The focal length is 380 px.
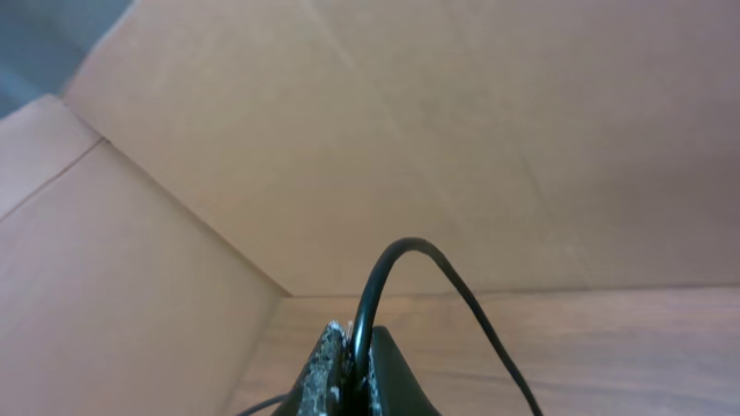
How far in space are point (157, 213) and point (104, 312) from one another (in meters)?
0.265

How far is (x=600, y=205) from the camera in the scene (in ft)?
1.642

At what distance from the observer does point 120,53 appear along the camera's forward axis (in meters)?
0.599

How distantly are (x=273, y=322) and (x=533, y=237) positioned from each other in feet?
2.702

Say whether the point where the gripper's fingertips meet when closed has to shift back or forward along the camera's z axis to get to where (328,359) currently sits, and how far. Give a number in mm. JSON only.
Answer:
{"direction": "back", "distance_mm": 23}

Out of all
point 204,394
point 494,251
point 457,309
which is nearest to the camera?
point 494,251

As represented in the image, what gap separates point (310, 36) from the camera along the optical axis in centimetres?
45.1

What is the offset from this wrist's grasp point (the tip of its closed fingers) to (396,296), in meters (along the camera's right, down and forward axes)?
(0.070, 0.181, 0.802)

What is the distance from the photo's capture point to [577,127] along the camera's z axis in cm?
42.7

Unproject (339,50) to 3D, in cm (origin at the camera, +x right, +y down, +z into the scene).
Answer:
(-3.3, -18.9, 45.3)

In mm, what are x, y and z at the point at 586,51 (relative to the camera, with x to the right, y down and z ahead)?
(214, -151, 362)

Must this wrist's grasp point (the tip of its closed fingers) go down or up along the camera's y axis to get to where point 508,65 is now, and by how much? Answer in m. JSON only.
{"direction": "up", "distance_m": 0.185}

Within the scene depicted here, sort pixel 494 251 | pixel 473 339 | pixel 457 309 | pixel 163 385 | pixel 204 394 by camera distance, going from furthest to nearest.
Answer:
1. pixel 204 394
2. pixel 163 385
3. pixel 457 309
4. pixel 473 339
5. pixel 494 251

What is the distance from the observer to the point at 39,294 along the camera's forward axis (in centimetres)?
77.1

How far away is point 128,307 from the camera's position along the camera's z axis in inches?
35.04

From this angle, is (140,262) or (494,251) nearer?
(494,251)

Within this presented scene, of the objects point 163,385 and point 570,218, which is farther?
point 163,385

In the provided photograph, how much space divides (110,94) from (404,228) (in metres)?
0.601

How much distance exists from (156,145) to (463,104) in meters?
0.630

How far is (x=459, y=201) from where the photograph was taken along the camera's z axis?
0.584 metres

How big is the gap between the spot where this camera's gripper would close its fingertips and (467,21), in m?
0.374

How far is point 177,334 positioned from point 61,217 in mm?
384

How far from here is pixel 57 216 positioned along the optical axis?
0.816 metres

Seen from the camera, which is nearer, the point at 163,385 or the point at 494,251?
the point at 494,251

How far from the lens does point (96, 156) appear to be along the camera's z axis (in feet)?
2.926

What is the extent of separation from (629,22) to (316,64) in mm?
335

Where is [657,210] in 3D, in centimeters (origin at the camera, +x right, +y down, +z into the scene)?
(37.4, 0.6, 47.7)
